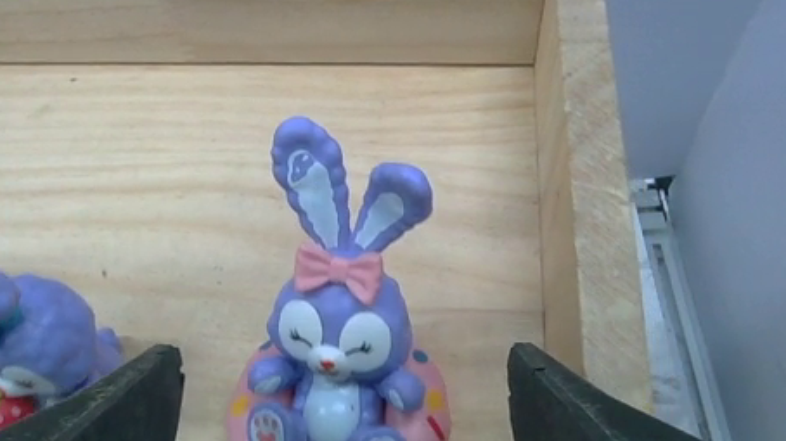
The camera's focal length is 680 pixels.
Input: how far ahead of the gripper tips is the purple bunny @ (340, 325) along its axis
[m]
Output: 0.015m
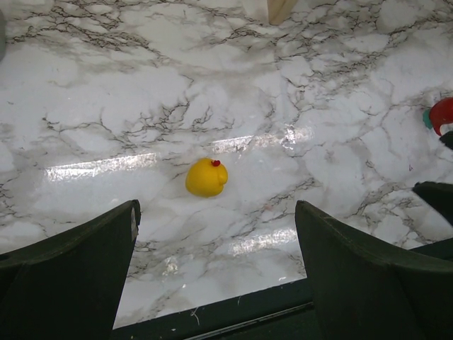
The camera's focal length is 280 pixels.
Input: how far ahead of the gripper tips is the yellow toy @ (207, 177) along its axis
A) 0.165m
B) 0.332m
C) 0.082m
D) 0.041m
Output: C) 0.082m
